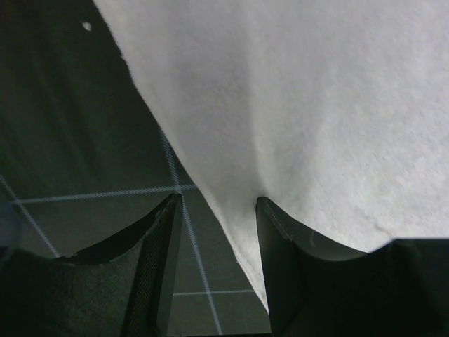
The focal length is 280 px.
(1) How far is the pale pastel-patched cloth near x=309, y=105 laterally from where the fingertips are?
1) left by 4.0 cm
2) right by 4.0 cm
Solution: 2
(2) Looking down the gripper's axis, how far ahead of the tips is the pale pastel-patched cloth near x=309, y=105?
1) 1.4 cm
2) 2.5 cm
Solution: 1
